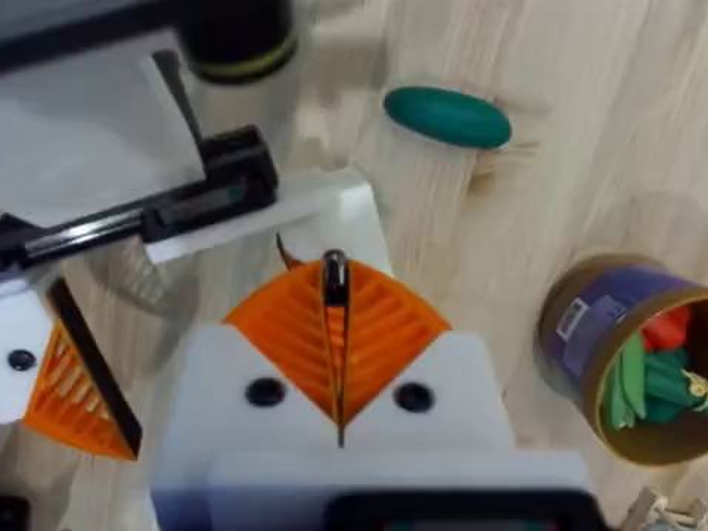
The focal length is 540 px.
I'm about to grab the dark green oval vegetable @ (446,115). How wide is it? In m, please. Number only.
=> 0.033
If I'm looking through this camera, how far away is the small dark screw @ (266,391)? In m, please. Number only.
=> 0.126
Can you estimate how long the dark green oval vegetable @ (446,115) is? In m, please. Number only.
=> 0.089
